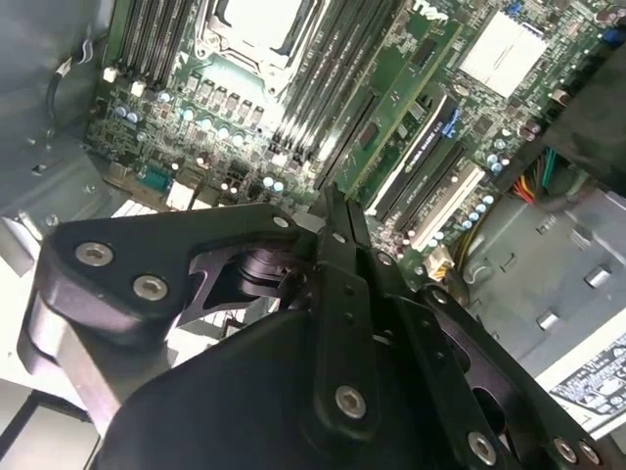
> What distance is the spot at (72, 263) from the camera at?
I'd estimate 6.9 centimeters.
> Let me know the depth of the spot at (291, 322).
It's 8.6 centimeters away.
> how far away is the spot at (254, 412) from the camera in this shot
6.3 centimeters.
